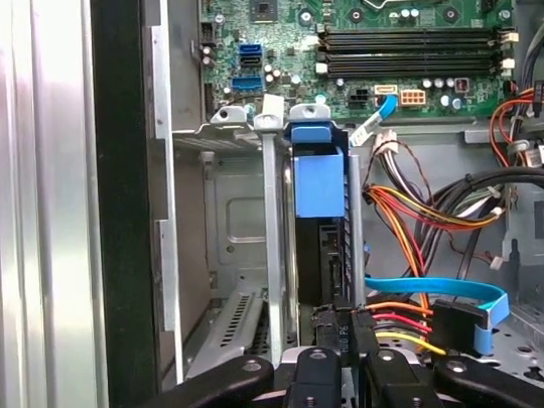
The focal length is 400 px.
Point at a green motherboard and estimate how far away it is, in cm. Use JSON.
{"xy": [341, 18], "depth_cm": 31.6}
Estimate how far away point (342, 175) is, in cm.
17.4
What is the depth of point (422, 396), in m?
0.088
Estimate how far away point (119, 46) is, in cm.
15.3
